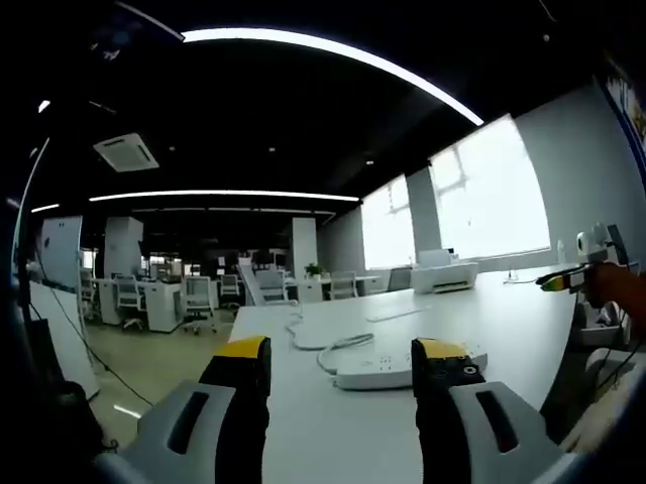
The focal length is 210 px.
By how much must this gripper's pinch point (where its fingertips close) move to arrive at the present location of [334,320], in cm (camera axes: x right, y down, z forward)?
(-0.9, 23.6, 62.4)

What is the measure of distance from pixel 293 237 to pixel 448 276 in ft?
17.466

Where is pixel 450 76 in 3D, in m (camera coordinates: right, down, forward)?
(1.313, -1.935, 1.626)

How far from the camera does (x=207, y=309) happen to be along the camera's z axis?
2767 millimetres

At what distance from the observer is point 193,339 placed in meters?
2.344

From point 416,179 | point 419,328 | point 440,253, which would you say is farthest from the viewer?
point 416,179

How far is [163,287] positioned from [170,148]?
2.122 meters

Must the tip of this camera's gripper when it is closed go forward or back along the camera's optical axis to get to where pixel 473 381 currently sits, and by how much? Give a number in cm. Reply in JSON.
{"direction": "back", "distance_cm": 5.7}

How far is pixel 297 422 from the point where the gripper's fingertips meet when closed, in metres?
0.170

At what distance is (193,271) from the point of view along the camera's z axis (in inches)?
137.03

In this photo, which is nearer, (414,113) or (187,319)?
(414,113)

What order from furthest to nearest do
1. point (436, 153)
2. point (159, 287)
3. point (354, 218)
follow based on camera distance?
point (354, 218) > point (436, 153) > point (159, 287)

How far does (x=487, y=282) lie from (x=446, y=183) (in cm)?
227.3

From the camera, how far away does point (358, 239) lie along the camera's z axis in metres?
5.471

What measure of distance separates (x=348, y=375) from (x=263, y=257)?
5916 millimetres

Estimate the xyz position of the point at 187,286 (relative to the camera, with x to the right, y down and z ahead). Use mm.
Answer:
(-2492, 735, 2819)

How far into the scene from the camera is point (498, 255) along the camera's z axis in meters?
2.154

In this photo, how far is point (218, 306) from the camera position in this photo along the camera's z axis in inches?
187.03

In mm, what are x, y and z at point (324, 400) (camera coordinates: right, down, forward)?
(-18, 212, 226)

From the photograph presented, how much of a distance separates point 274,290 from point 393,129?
3.029 metres

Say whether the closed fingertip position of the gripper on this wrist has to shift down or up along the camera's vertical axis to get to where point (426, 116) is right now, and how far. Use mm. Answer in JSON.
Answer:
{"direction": "up", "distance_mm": 1832}

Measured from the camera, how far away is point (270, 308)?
1.037 m

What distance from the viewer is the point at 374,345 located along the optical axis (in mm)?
444

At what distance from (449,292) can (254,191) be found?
3.814 metres

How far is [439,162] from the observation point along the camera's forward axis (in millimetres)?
3059

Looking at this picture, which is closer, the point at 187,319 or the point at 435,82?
the point at 435,82
